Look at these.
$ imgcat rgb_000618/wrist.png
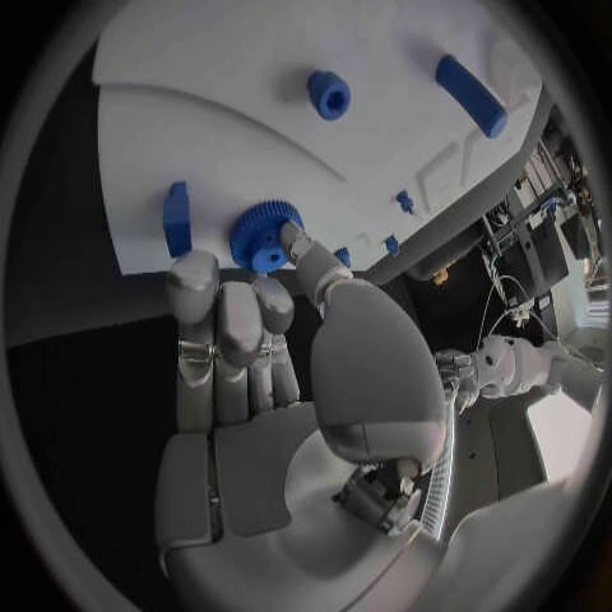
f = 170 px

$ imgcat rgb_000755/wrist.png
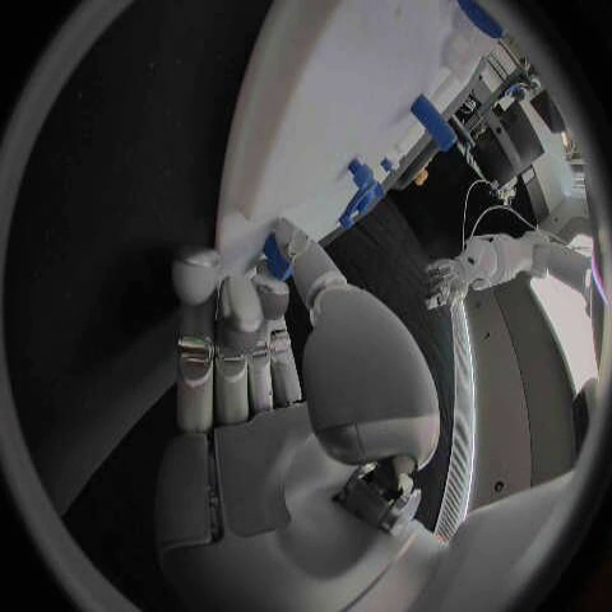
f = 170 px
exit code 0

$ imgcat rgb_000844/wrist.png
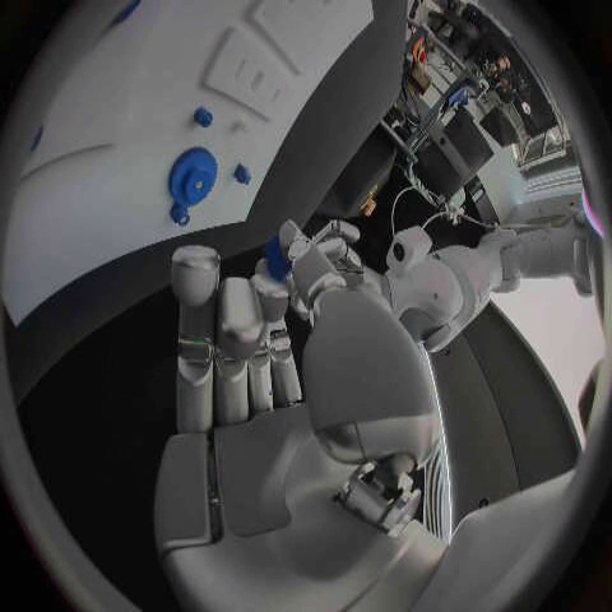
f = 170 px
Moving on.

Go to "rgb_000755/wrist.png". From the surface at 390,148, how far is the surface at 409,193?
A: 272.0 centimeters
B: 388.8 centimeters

A

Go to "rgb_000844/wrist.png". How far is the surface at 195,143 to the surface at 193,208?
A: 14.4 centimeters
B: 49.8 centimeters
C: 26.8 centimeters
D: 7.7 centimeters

D

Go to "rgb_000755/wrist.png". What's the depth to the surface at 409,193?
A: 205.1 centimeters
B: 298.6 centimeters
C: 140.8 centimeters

A

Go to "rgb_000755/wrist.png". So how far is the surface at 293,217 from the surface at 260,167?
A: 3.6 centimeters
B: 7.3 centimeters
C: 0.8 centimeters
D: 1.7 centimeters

B

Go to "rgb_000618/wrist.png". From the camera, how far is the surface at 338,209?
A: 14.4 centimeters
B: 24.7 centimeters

A

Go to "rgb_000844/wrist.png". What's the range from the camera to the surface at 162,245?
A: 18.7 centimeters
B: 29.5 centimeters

A

